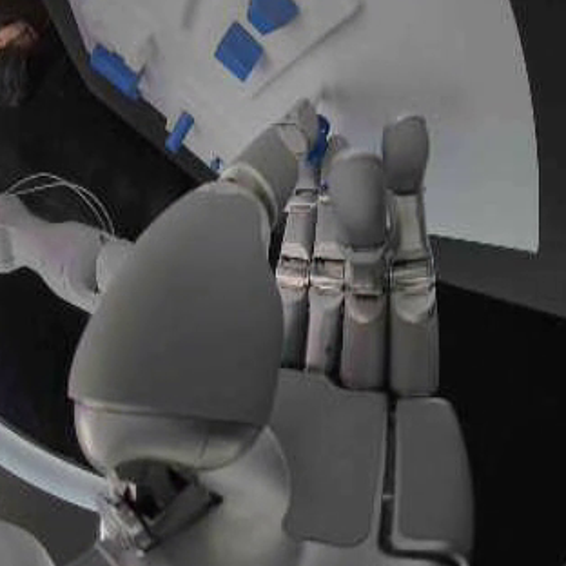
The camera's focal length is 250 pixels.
**What is the distance between the camera and pixel (x=144, y=95)?**
Around 0.265 m.

**What is the distance between the camera and pixel (x=423, y=66)?**
Around 0.080 m.

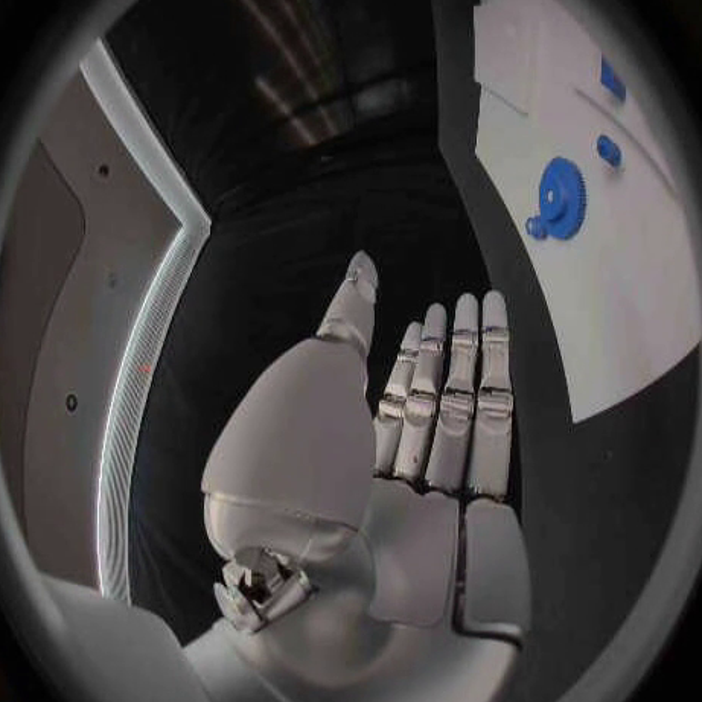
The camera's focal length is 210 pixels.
**What is the distance between the camera and pixel (x=169, y=344)?**
Around 1.030 m.

**What is the distance between the camera and pixel (x=483, y=248)?**
Around 0.311 m.

